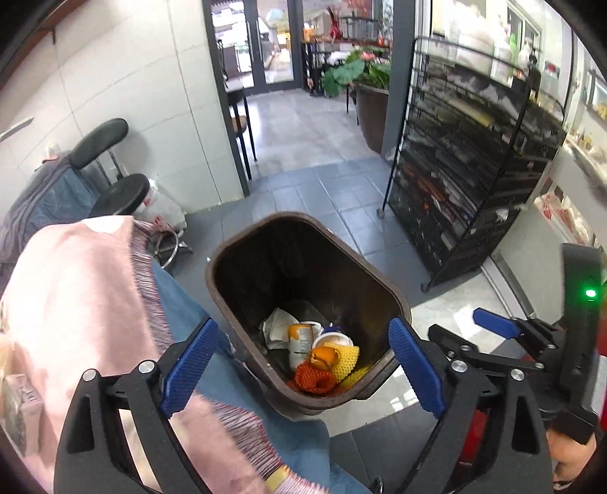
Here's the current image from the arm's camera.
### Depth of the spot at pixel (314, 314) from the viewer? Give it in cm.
Depth: 60.5 centimetres.

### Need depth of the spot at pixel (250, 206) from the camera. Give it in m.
Looks like 1.225 metres.

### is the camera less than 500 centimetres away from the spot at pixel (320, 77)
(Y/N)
Y

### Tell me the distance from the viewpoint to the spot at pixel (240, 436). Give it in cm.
Roughly 11.7 centimetres from the viewpoint.

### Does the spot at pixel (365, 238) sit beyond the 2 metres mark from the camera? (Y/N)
N

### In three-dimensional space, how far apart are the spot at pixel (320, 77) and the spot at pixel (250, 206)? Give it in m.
That's roughly 3.229 metres.

